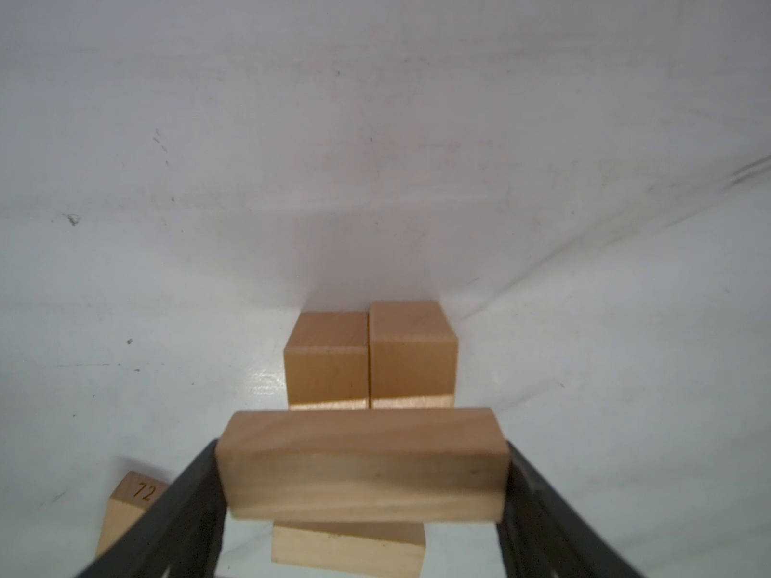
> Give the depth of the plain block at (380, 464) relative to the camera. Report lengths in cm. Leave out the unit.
8.2
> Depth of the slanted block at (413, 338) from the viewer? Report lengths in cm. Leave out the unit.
10.8
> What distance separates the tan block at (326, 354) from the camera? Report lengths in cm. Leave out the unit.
11.0
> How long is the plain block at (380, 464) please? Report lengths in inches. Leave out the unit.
2.9
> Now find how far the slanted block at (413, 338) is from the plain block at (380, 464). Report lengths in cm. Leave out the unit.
3.8
